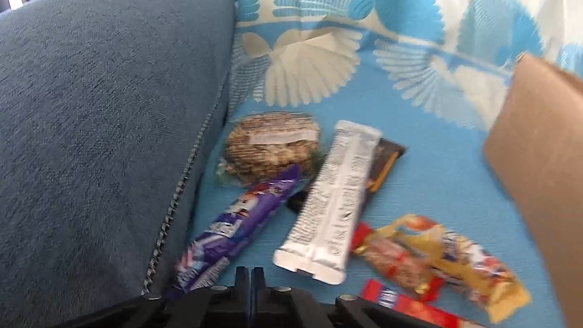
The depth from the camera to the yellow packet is 14 cm.
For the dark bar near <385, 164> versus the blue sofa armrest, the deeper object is the dark bar.
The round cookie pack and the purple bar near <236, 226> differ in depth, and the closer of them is the purple bar.
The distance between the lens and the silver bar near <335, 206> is 18 cm.
